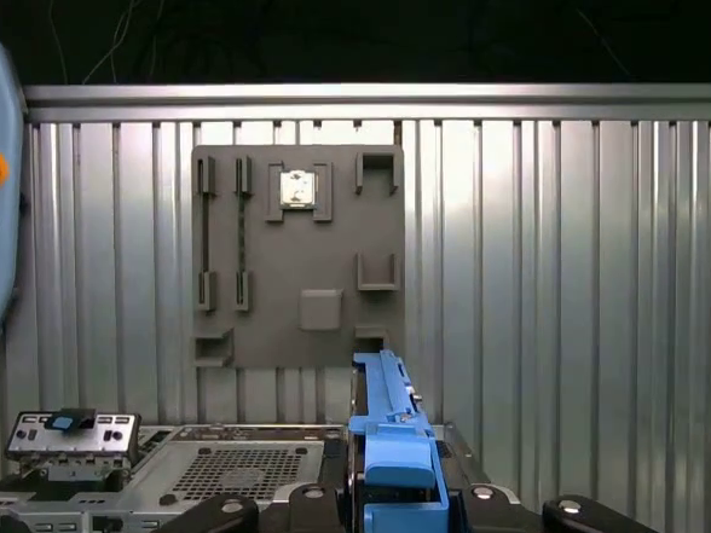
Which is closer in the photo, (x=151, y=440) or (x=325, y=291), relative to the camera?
(x=325, y=291)

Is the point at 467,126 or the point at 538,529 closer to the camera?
the point at 538,529

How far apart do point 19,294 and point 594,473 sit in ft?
1.972

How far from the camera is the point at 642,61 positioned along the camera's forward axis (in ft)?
4.275

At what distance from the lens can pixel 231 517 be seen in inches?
3.85

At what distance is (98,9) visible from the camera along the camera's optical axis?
50.50 inches

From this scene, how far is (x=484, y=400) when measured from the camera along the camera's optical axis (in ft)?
1.555

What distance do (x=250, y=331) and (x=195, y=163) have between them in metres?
0.166

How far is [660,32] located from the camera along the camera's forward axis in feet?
4.270

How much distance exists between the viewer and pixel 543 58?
4.244 ft

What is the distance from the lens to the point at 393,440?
0.132 meters

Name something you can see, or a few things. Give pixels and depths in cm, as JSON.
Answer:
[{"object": "disk", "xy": [398, 456], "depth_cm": 12.3}]

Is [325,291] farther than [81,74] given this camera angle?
No

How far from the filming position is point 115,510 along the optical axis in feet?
0.996

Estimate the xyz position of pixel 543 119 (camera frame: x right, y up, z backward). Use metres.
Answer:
(0.187, 0.147, -0.474)

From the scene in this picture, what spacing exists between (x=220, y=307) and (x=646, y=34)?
4.666 feet

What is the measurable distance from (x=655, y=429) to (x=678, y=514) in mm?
91

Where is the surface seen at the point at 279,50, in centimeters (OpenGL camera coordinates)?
(-20.0, 57.5, -127.5)
